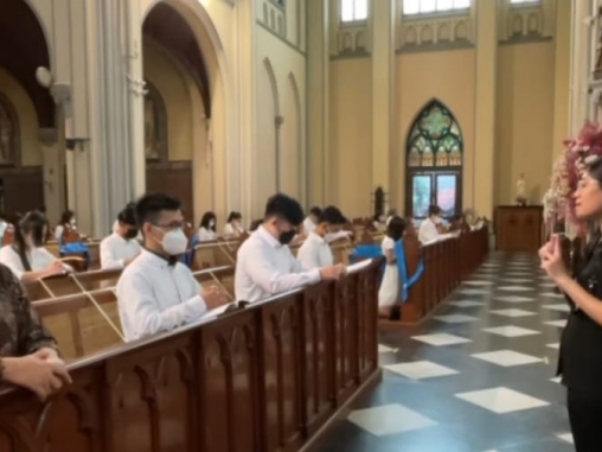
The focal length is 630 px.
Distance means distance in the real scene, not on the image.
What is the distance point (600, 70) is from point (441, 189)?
1051 cm

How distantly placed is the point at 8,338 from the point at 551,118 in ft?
63.1

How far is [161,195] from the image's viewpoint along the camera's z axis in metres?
3.18

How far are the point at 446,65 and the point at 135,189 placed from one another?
1191 centimetres

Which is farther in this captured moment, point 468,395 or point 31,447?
point 468,395

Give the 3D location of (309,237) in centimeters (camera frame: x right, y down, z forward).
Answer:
(8, 10, 552)

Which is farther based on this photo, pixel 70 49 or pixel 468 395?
pixel 70 49

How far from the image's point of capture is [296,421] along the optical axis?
12.2 feet

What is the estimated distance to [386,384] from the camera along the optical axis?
505cm

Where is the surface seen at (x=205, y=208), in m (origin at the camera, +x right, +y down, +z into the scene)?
(-2.45, -0.46, 16.14)

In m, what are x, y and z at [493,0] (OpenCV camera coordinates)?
(5.59, -6.55, 18.76)

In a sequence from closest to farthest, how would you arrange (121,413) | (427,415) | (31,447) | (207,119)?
(31,447) < (121,413) < (427,415) < (207,119)

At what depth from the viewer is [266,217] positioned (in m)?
4.06

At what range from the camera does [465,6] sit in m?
19.4

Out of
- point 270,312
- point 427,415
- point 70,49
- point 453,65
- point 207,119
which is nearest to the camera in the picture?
point 270,312

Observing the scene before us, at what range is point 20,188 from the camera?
58.4 feet

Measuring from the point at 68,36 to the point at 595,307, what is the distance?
10389 millimetres

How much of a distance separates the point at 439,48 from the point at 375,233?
28.4 ft

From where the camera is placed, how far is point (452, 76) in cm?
1955

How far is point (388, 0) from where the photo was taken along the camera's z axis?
19339 mm

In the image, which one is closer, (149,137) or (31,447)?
(31,447)

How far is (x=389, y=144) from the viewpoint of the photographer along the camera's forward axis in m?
19.7

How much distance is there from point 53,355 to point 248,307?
1.33 m
